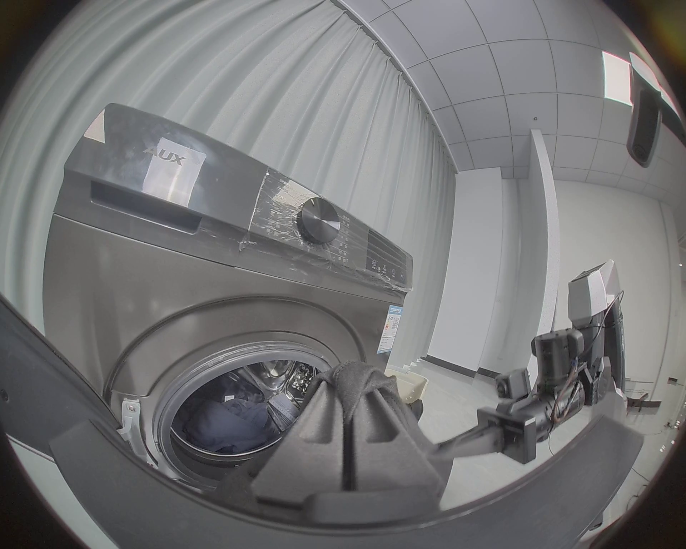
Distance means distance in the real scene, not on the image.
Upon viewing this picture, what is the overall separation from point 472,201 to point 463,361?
225.3 cm

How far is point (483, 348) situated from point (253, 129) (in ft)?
9.507

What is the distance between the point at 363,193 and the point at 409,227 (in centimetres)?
61.0

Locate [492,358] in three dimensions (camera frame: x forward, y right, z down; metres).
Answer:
(1.839, 1.922, 1.090)

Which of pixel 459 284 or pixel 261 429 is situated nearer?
pixel 261 429

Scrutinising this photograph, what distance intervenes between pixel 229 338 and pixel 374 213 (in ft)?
3.686

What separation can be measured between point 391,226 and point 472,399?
171.7cm

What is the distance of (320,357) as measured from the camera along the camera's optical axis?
279 millimetres

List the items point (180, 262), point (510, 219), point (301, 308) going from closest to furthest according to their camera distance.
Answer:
point (180, 262) → point (301, 308) → point (510, 219)

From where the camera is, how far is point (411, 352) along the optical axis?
1.886m

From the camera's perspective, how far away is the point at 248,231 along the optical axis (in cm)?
17.3

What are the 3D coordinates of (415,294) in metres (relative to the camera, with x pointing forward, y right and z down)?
(1.718, 0.701, 0.202)

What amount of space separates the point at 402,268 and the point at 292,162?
2.271 feet

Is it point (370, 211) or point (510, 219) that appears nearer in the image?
point (370, 211)

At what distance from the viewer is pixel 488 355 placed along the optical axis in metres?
1.883

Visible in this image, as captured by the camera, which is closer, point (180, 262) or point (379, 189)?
point (180, 262)

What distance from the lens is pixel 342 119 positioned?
0.891 meters

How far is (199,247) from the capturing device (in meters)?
0.149

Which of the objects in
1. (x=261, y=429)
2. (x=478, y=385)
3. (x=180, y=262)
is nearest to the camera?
(x=180, y=262)

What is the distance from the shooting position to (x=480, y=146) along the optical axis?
185.1 centimetres

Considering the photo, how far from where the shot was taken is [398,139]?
1.303 m

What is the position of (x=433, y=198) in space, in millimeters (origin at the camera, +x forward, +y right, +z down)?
(1846, 1003, -839)

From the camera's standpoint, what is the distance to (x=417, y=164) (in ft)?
5.033
